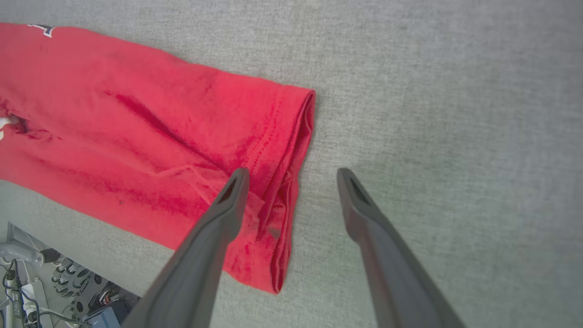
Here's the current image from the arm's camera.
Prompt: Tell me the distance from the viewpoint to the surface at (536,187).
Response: About 10.1 cm.

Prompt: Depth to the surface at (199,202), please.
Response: Estimated at 14.9 cm.

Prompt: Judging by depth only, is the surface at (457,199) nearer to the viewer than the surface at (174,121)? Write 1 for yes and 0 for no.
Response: 1

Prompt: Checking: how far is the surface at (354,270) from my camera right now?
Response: 12.6 cm.

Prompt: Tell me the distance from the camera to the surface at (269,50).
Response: Looks like 13.4 cm.

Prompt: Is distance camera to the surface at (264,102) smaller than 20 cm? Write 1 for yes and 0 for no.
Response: 1

